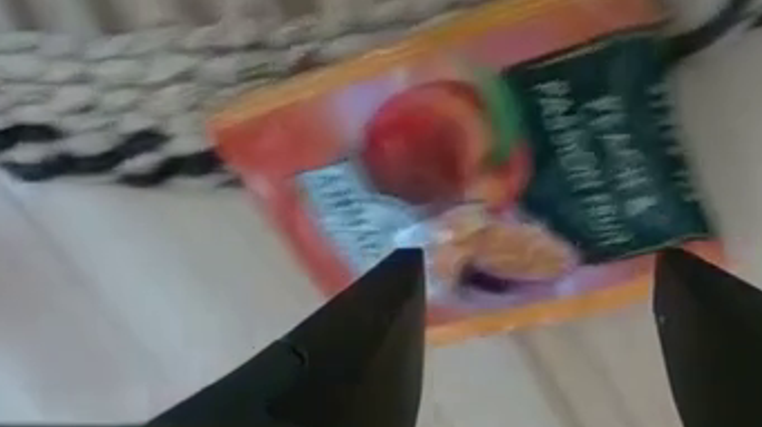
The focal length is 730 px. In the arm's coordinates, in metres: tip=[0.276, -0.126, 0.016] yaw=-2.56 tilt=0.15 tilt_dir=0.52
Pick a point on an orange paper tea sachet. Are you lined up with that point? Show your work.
Orange paper tea sachet: pixel (477, 144)
Going straight down, the gripper lands at: (546, 224)
Error right in the picture: about -0.012 m
Error up in the picture: about 0.015 m
Picture right, in the arm's axes = (cos(yaw), sin(yaw)) = (cos(-2.56), sin(-2.56)) = (-0.836, -0.549)
Picture up, in the arm's axes = (-sin(yaw), cos(yaw)) = (0.549, -0.836)
Move = error right * picture right + error up * picture up = -0.012 * (-0.836, -0.549) + 0.015 * (0.549, -0.836) = (0.018, -0.006) m
Target = tip + move = (0.276, -0.126) + (0.018, -0.006) = (0.294, -0.132) m
Distance to move = sqrt(0.018^2 + (-0.006)^2) = 0.019 m
Lined up (within 0.02 m)? 0.019 < 0.02, so yes
